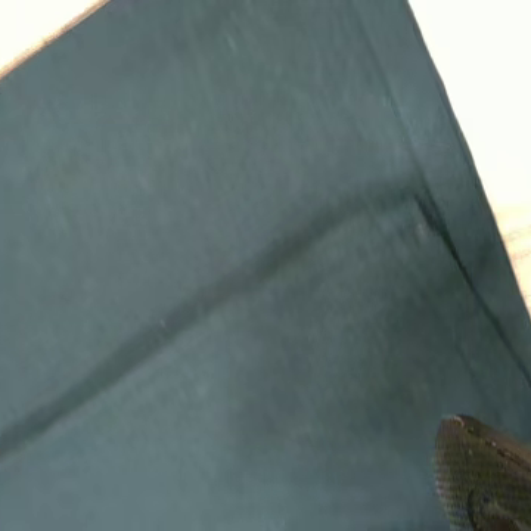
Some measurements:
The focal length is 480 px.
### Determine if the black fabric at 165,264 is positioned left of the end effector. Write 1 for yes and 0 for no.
1

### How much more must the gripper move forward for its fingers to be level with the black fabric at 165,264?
~159 millimetres

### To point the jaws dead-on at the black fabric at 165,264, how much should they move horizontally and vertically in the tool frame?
24 millimetres to the left; 35 millimetres down

